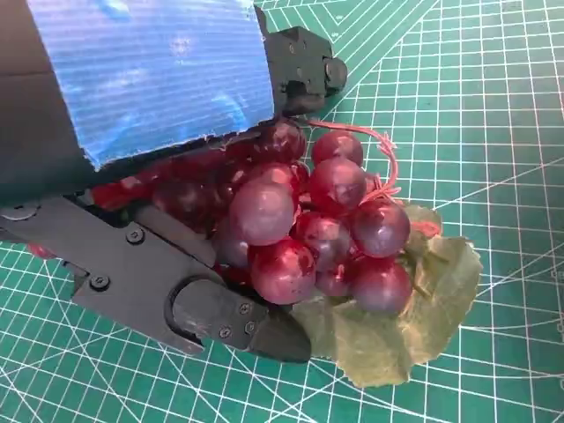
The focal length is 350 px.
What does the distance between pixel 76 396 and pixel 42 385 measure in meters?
0.019

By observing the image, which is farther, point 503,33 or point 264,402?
point 503,33

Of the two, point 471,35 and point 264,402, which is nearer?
point 264,402

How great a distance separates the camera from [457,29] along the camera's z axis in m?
0.182

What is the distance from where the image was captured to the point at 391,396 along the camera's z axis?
4.35 inches

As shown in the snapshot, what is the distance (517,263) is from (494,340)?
0.028 metres

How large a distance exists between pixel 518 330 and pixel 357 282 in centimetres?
5.4

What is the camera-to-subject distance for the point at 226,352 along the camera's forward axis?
0.440 ft

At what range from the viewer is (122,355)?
0.144 meters

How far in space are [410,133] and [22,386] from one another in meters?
0.205

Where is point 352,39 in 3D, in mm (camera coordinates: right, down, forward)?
(42, -102, 201)

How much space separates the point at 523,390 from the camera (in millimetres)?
101

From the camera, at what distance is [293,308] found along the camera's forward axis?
4.82 inches

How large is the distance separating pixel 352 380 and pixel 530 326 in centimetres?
5.8

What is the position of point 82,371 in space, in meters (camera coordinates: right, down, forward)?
(-0.084, 0.067, 0.146)

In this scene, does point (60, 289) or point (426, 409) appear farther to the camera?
point (60, 289)

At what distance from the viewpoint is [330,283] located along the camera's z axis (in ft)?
0.359

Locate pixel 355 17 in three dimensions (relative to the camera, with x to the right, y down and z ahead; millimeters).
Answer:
(46, -121, 212)

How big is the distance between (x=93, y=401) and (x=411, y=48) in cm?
22.4

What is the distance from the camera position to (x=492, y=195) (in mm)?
131

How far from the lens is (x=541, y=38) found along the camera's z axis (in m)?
0.165
